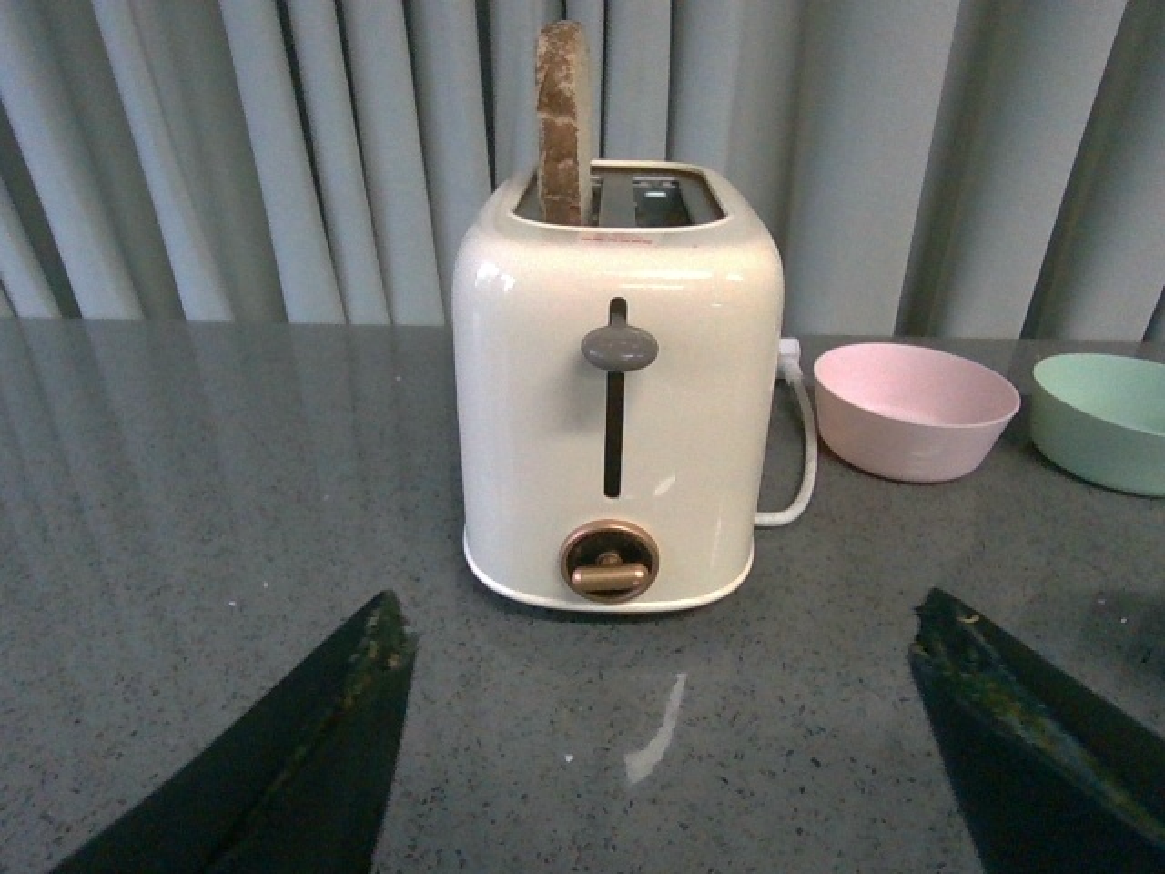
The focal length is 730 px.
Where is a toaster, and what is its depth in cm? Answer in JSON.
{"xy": [616, 337], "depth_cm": 22.7}
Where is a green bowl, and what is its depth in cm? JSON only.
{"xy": [1089, 432], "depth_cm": 41.1}
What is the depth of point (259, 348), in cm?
59.6
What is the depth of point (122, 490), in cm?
40.8
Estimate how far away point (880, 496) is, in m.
0.411
